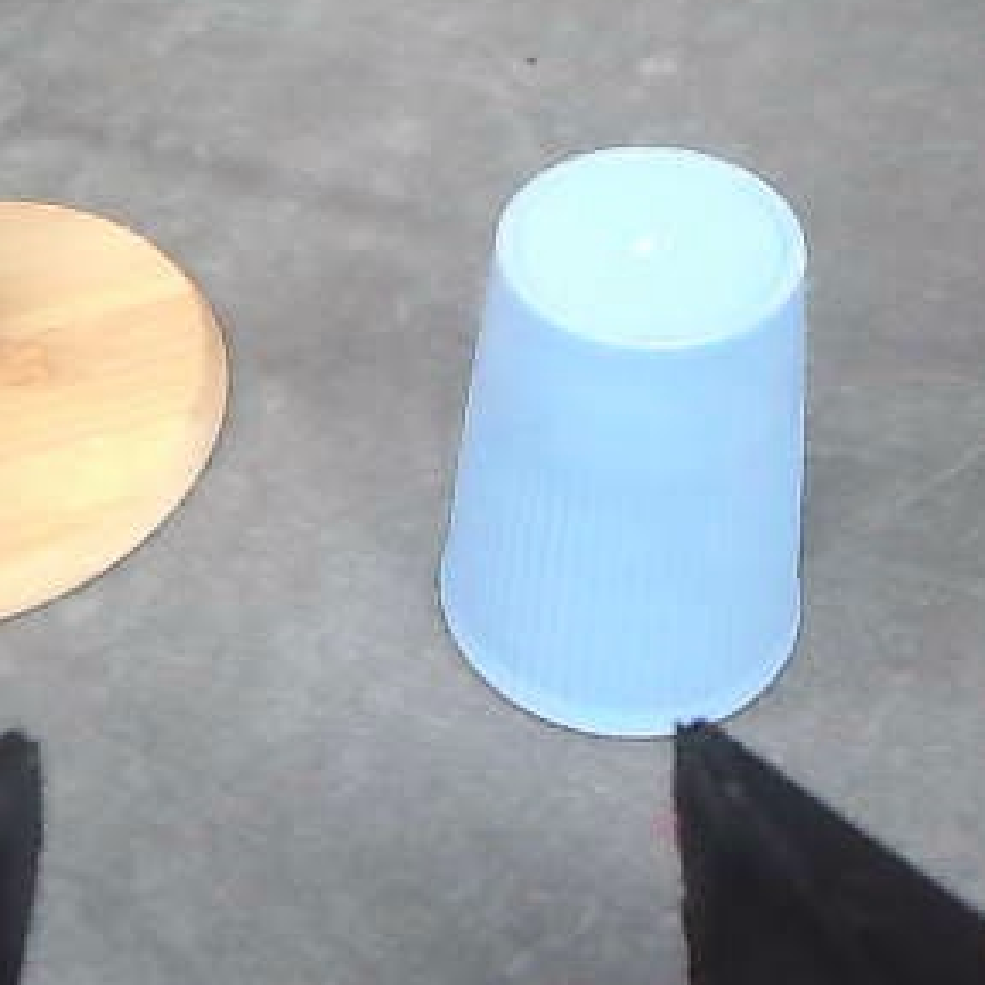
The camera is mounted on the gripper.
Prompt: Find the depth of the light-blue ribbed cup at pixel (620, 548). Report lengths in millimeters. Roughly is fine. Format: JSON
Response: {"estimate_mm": 300}

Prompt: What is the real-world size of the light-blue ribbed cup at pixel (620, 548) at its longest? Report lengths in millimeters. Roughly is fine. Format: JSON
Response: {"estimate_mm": 125}

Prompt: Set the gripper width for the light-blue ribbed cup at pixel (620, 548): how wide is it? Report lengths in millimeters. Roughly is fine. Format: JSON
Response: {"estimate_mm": 67}

